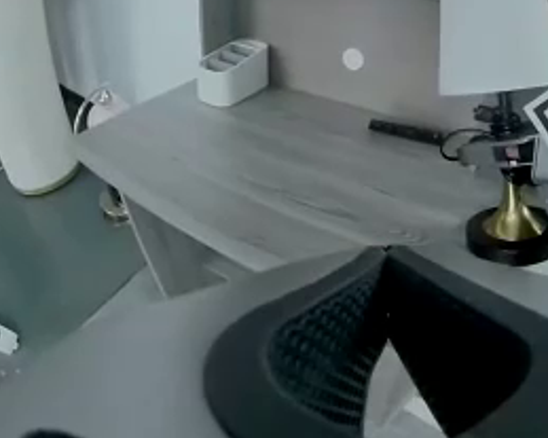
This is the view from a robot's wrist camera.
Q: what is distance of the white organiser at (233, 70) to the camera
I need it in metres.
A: 0.644
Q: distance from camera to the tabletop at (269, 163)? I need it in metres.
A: 0.554
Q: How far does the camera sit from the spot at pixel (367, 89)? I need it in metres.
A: 0.644
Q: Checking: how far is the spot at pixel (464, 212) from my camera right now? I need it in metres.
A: 0.446
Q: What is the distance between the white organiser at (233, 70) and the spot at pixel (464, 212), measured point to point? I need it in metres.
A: 0.532
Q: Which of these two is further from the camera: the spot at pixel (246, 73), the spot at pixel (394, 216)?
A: spot at pixel (246, 73)
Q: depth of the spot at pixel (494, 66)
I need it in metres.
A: 0.234
